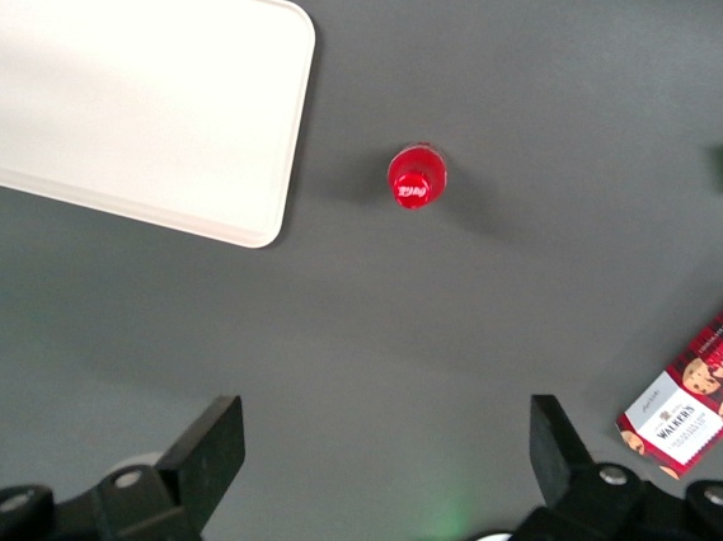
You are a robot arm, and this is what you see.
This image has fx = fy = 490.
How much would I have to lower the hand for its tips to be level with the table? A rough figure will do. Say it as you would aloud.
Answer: Four hundred six millimetres
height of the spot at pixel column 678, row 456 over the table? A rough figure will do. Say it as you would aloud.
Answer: Forty-two millimetres
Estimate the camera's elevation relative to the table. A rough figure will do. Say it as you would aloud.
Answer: Five hundred forty-three millimetres
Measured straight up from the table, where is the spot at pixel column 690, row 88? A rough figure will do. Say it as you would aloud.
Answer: Zero millimetres
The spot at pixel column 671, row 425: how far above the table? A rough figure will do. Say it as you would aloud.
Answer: Forty-two millimetres
